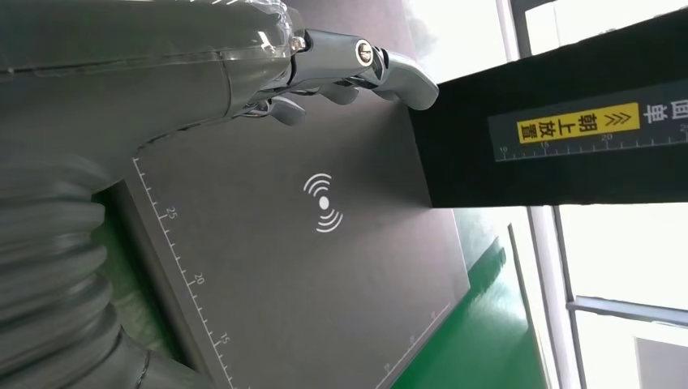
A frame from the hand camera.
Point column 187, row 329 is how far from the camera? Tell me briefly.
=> Somewhere near 8.1 in.
